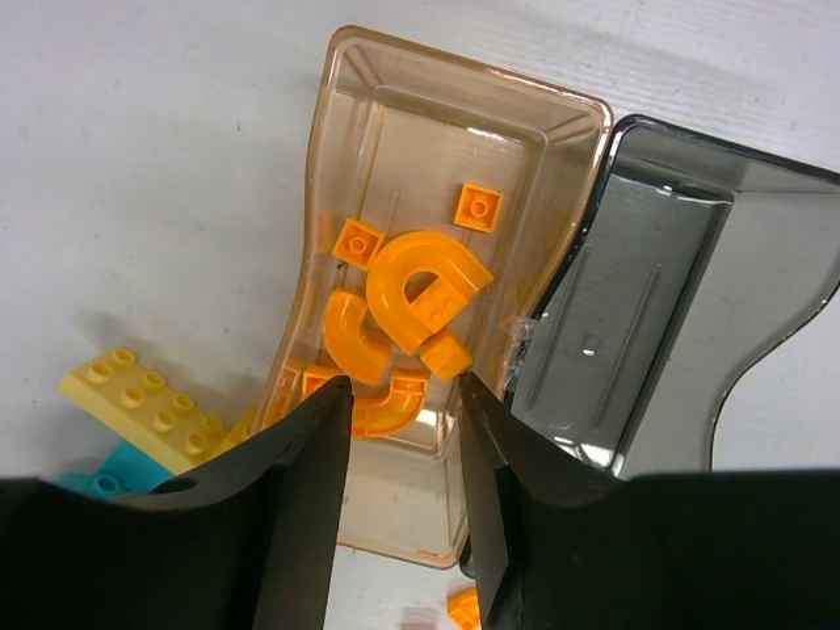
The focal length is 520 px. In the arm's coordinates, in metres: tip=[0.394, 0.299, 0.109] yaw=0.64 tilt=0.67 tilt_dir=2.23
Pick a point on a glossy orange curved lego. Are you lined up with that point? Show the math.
Glossy orange curved lego: pixel (360, 355)
Where the gripper would land if lowered vertically: (413, 333)
Gap right in the image ≈ -0.022 m
Gap up in the image ≈ -0.010 m
Image right, in the arm's axes = (cos(yaw), sin(yaw)) = (cos(0.64), sin(0.64)) = (0.802, 0.597)
Image up, in the arm's axes = (-sin(yaw), cos(yaw)) = (-0.597, 0.802)
Move = gap right · image right + gap up · image up = -0.022 · (0.802, 0.597) + (-0.010) · (-0.597, 0.802) = (-0.012, -0.021) m
Goal = tip + move = (0.394, 0.299) + (-0.012, -0.021) = (0.382, 0.278) m
Distance to move = √((-0.012)² + (-0.021)²) = 0.024 m
Lined up (within 0.02 m)? 0.024 ≥ 0.02, so no
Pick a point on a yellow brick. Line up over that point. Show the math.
Yellow brick: pixel (124, 394)
Where the gripper would land if lowered vertically: (413, 333)
Gap right in the image ≈ -0.117 m
Gap up in the image ≈ -0.021 m
Image right, in the arm's axes = (cos(yaw), sin(yaw)) = (cos(0.64), sin(0.64)) = (0.802, 0.597)
Image up, in the arm's axes = (-sin(yaw), cos(yaw)) = (-0.597, 0.802)
Move = gap right · image right + gap up · image up = -0.117 · (0.802, 0.597) + (-0.021) · (-0.597, 0.802) = (-0.081, -0.087) m
Goal = tip + move = (0.394, 0.299) + (-0.081, -0.087) = (0.313, 0.212) m
Distance to move = √((-0.081)² + (-0.087)²) = 0.119 m
Lined up to begin with (within 0.02 m)? 0.119 ≥ 0.02, so no
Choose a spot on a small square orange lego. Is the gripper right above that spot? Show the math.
Small square orange lego: pixel (479, 204)
Where the gripper would land if lowered vertically: (413, 333)
Gap right in the image ≈ 0.027 m
Gap up in the image ≈ 0.052 m
Image right, in the arm's axes = (cos(yaw), sin(yaw)) = (cos(0.64), sin(0.64)) = (0.802, 0.597)
Image up, in the arm's axes = (-sin(yaw), cos(yaw)) = (-0.597, 0.802)
Move = gap right · image right + gap up · image up = 0.027 · (0.802, 0.597) + 0.052 · (-0.597, 0.802) = (-0.009, 0.058) m
Goal = tip + move = (0.394, 0.299) + (-0.009, 0.058) = (0.385, 0.357) m
Distance to move = √((-0.009)² + 0.058²) = 0.059 m
Lined up (within 0.02 m)? 0.059 ≥ 0.02, so no
